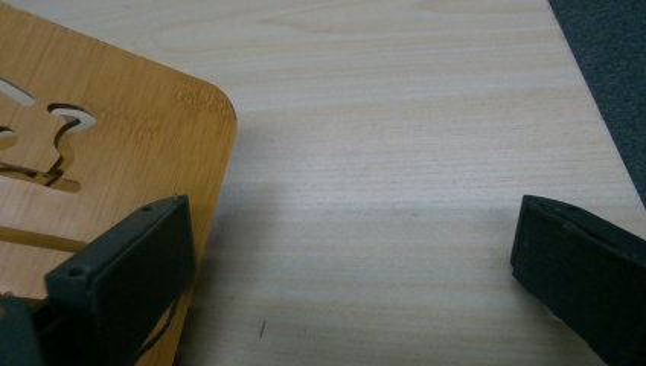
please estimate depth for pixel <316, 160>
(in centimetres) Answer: Maybe 13.0 cm.
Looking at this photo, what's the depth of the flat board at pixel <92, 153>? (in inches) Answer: Around 3.3 in.
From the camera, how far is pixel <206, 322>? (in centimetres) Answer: I'd estimate 10.6 cm.
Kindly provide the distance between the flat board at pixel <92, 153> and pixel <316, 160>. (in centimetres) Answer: roughly 7.3 cm
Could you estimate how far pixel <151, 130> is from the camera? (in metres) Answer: 0.092 m.
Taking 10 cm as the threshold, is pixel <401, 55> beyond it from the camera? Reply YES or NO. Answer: YES
